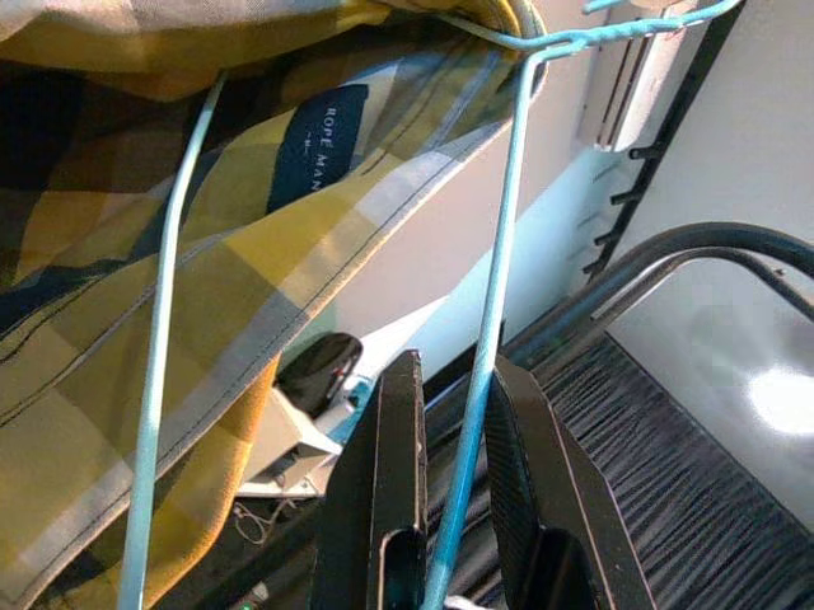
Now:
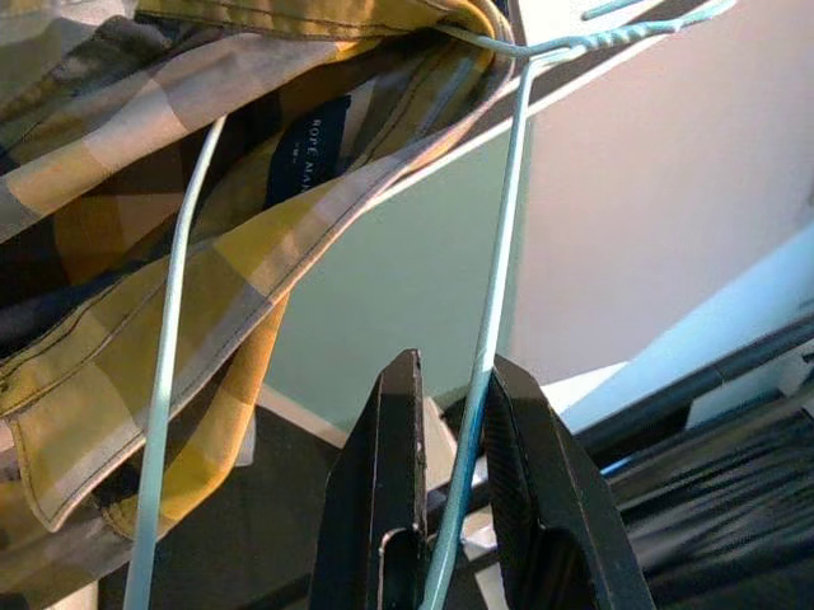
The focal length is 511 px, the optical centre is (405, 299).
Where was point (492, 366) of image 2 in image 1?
on the gripper
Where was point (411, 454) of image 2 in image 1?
on the gripper
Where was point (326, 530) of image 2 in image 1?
on the gripper
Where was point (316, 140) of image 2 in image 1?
moved
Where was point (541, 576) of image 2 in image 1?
on the gripper
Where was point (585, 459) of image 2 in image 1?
on the gripper
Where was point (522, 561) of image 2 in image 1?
on the gripper
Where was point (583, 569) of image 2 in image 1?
on the gripper
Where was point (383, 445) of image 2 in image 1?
on the gripper
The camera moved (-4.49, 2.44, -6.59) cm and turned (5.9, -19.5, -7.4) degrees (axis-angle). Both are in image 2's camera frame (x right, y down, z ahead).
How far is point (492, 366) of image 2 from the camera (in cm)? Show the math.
Same point in image 1: it moves with the camera, so can't triangulate
Estimated depth ≈ 9.6 cm
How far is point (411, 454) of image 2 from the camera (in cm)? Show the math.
Same point in image 1: it moves with the camera, so can't triangulate
Estimated depth ≈ 7.8 cm
